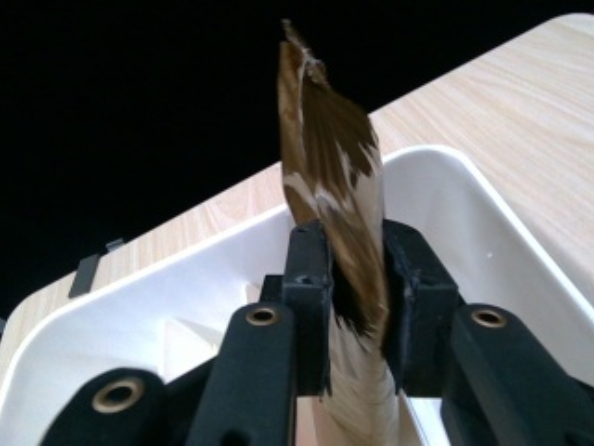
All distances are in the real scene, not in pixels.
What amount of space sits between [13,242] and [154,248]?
89.6 centimetres

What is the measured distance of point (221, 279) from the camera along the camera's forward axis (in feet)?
0.71

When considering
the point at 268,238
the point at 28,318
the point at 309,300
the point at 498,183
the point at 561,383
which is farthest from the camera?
the point at 28,318

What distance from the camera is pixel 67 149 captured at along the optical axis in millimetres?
885

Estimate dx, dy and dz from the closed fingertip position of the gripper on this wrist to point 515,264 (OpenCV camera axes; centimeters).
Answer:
(7.4, 1.0, 4.5)

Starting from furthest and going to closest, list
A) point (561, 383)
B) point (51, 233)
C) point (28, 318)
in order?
point (51, 233) > point (28, 318) > point (561, 383)

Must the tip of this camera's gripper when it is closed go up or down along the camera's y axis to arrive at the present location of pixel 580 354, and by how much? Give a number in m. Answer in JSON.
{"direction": "down", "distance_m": 0.038}

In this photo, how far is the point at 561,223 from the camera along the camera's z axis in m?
0.23

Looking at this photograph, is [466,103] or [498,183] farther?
[466,103]

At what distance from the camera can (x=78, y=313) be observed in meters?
0.21

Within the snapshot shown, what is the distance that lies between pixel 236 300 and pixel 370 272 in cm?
15.7

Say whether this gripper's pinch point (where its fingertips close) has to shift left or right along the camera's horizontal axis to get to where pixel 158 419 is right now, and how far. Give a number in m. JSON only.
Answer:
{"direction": "left", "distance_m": 0.031}

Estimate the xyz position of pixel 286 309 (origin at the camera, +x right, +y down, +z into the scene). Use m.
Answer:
(-0.002, 0.015, 0.072)

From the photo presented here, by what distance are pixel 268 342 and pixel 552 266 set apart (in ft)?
0.36

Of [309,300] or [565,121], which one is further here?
[565,121]

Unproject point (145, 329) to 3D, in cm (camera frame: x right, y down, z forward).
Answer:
(-8.5, 6.0, 23.1)

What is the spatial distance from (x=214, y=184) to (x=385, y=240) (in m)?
0.96

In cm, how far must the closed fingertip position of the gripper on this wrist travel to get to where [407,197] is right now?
10.7

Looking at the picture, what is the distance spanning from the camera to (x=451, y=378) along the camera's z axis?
2.75 inches

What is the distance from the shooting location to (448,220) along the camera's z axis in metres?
0.21

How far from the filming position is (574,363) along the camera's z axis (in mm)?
139

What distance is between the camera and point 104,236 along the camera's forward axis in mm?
1086

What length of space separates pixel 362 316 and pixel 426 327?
13 millimetres

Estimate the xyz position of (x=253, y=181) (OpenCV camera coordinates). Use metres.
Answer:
(-0.040, -0.039, 0.377)

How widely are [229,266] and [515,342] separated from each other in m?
0.17

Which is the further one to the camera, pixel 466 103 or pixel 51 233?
pixel 51 233

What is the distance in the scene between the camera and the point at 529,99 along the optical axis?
0.31 metres
